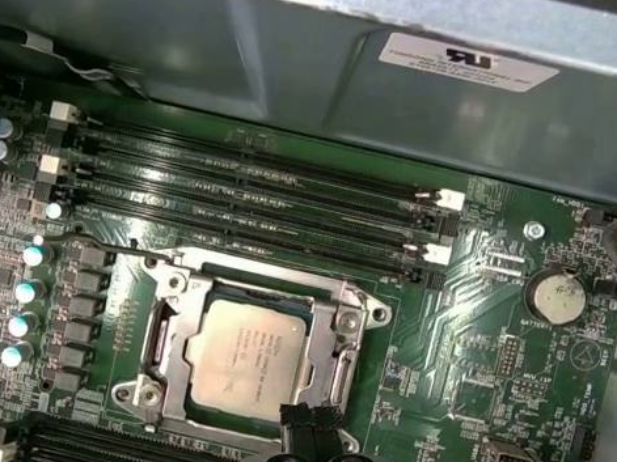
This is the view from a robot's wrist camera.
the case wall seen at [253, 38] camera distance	11.1 cm.
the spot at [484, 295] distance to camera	21.1 cm.
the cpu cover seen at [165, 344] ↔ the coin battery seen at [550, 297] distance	15.1 cm.
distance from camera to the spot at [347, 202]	20.6 cm.
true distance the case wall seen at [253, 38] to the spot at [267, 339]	12.2 cm.
